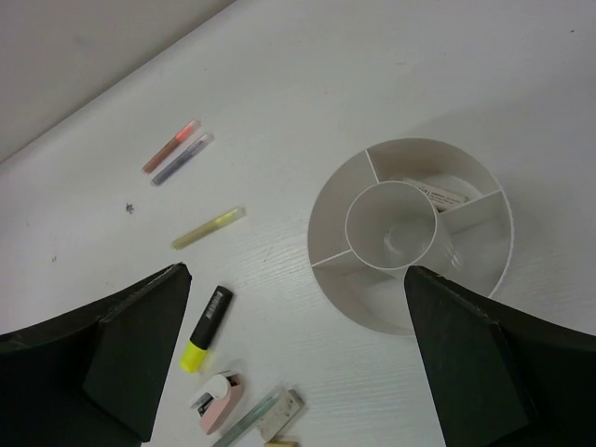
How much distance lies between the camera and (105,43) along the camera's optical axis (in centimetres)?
58.9

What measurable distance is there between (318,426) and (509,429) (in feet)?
1.054

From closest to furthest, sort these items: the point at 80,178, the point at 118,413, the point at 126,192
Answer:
the point at 118,413
the point at 126,192
the point at 80,178

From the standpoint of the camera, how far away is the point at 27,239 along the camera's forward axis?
27.39 inches

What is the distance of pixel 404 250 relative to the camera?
13.13 inches

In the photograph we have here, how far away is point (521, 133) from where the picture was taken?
0.325m

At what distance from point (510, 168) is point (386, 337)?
0.189 m

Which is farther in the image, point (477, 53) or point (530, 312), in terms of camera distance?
point (477, 53)

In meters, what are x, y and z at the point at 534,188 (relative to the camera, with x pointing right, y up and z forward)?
(0.204, 0.029, 0.310)

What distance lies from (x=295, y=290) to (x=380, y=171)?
166mm

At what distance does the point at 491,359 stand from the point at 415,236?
0.846 ft

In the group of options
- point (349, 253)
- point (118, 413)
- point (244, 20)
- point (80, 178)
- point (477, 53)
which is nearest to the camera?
point (118, 413)

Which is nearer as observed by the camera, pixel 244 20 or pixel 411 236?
pixel 411 236

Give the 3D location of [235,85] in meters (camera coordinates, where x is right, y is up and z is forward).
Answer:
(-0.084, 0.192, 0.514)

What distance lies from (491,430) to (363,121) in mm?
360

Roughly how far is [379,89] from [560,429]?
38.8cm

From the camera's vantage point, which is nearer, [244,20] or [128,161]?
[244,20]

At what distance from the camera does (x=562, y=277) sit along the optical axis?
287mm

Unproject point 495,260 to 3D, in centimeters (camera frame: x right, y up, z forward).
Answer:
(17.2, -3.3, 31.1)

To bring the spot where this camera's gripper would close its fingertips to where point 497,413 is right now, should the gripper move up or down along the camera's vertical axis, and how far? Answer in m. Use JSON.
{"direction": "down", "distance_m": 0.022}

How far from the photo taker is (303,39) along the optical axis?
1.552ft

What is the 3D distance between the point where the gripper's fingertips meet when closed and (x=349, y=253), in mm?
140

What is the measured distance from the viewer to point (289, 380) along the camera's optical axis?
380mm

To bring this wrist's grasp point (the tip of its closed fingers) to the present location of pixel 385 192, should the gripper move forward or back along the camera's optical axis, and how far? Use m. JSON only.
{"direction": "forward", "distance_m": 0.116}

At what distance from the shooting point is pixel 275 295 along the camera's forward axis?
40.9 cm

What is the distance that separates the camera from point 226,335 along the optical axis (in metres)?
0.429

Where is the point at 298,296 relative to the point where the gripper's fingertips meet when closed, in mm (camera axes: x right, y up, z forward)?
(4, -59, 247)
